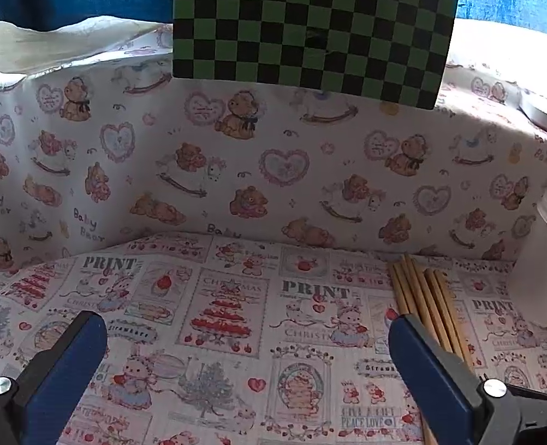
Could you estimate how far the spot at pixel 269,269 is from the camera (cm)? Number only. -> 27.0
Distance of the spot at pixel 375,217 from the lens (cm)? Number only. -> 27.9
The spot at pixel 460,144 — depth (cm)? Number only. -> 23.8
please estimate depth for the spot at pixel 141,25
Use cm. Number only. -> 24.2
Camera-to-spot at pixel 140,122 range (cm)? Number only. -> 22.4
Can you tell how far the spot at pixel 183,175 is from the camera (cm)? Number only. -> 25.7
What's the spatial distance between the spot at pixel 123,33 and the spot at pixel 140,122 (cm)? Number only. -> 9.8
Find the depth of the spot at pixel 123,33. Use cm. Number only. -> 23.8
